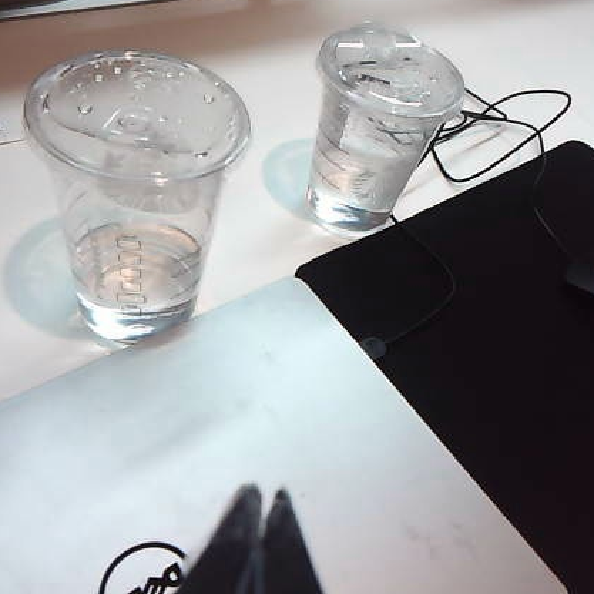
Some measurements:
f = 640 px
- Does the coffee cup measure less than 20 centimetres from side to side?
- yes
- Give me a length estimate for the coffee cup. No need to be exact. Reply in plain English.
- About 15 centimetres, I think.
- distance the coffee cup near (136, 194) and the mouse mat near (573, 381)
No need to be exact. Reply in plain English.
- Around 30 centimetres.
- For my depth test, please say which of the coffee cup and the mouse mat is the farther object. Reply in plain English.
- The mouse mat lies farther out.
